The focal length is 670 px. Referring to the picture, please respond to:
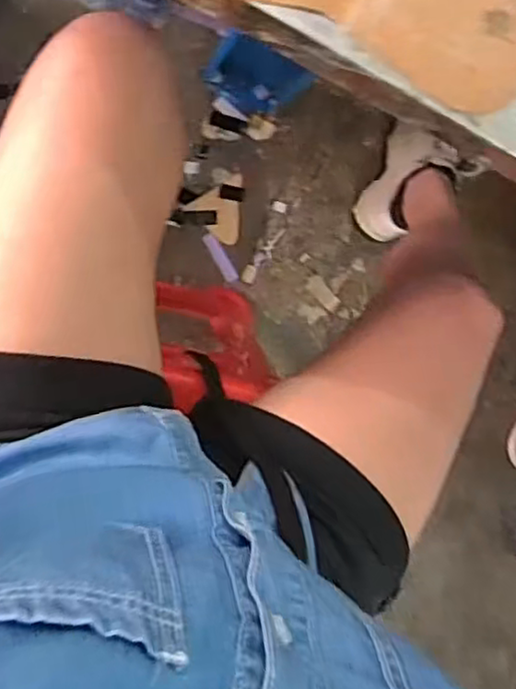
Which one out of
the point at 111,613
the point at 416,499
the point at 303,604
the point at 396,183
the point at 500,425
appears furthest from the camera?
the point at 500,425

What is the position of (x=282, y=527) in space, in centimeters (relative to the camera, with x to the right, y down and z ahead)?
(1.2, 10.6, 43.8)

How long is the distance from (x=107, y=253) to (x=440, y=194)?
64.8 cm

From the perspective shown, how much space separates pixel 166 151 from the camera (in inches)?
18.80

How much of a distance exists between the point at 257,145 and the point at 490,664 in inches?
38.11

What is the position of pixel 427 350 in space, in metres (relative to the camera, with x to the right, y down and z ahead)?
(0.140, -0.001, 0.598)

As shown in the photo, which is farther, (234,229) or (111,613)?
(234,229)

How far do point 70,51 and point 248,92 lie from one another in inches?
23.86

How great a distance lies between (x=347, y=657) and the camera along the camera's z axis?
0.28 meters

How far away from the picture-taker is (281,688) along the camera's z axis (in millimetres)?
247

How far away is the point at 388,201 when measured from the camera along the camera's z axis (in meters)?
1.05

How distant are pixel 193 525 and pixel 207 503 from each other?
19 millimetres

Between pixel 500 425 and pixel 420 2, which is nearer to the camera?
pixel 420 2

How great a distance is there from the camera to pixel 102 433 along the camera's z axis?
1.403 feet

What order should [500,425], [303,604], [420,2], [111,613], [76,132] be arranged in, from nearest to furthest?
[111,613] → [303,604] → [420,2] → [76,132] → [500,425]

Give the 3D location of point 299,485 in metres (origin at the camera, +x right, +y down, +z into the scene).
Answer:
(0.025, 0.092, 0.495)

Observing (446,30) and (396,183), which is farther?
(396,183)

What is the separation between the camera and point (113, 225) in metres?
0.45

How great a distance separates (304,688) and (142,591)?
0.205ft

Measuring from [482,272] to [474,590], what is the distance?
1.800ft

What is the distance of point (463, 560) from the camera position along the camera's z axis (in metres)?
1.29

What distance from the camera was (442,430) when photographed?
23.46 inches

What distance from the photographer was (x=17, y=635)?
20.5 centimetres
